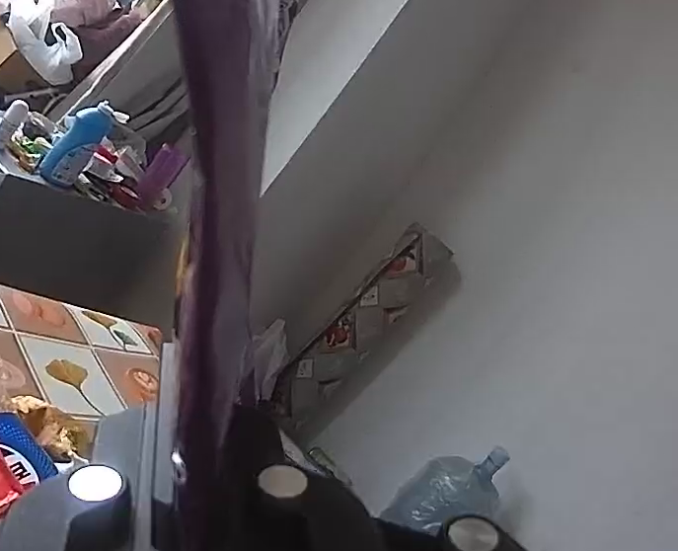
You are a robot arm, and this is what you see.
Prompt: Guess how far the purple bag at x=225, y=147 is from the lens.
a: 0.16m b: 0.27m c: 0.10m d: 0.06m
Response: d

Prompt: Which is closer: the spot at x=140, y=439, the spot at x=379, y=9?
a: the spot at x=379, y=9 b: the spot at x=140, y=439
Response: b

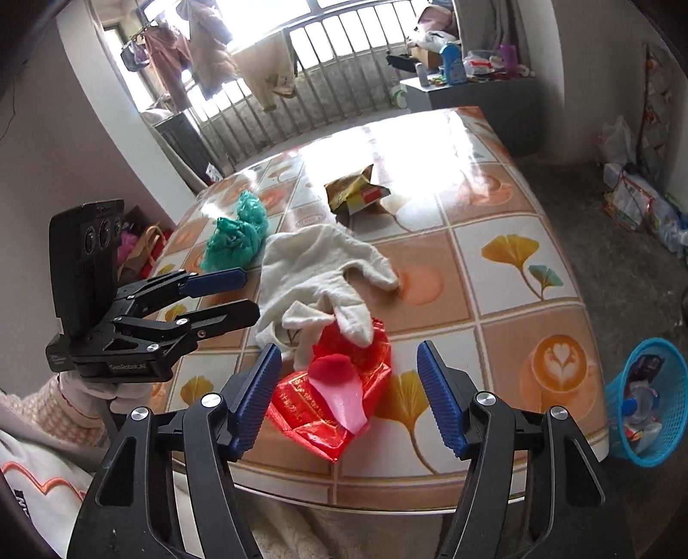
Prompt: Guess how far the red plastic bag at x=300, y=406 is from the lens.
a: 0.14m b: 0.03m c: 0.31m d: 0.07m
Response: a

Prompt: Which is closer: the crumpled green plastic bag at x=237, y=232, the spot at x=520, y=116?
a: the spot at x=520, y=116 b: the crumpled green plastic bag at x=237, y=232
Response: b

